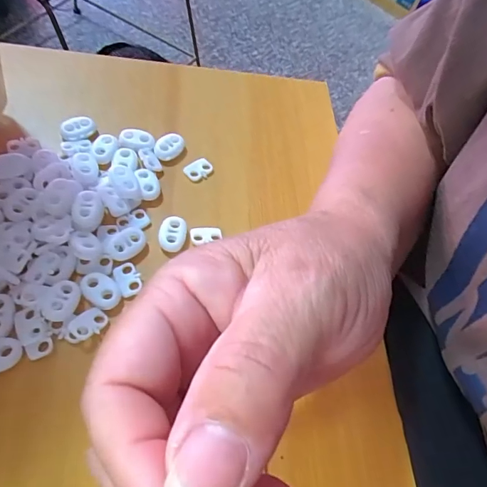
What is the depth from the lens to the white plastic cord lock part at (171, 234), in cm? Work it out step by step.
Opposite edges: (172, 216), (172, 253)
True size across the line of sight: about 2.1 cm
Apparent size = 253 - 216 = 37 px
Focal length: about 420 px
Depth = focal length * true size / apparent size = 420 * 2.1 / 37 = 23.8 cm
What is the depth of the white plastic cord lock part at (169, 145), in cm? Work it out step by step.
Opposite edges: (153, 147), (185, 147)
True size across the line of sight: about 2.0 cm
Apparent size = 185 - 153 = 32 px
Depth = focal length * true size / apparent size = 420 * 2.0 / 32 = 26.2 cm
